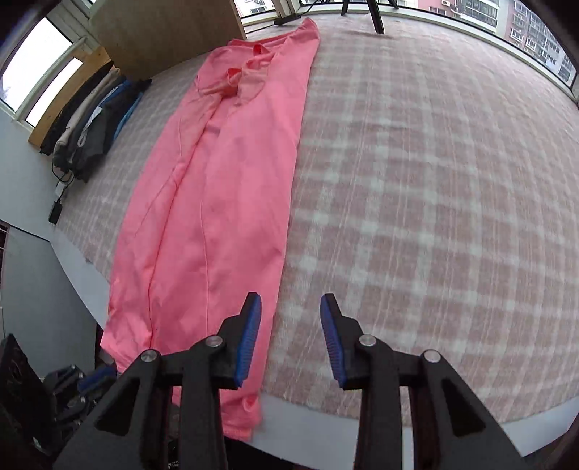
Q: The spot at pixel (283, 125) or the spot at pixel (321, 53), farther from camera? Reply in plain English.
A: The more distant is the spot at pixel (321, 53).
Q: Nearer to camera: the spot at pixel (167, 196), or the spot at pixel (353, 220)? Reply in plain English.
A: the spot at pixel (353, 220)
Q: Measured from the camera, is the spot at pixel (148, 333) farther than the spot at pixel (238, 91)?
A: no
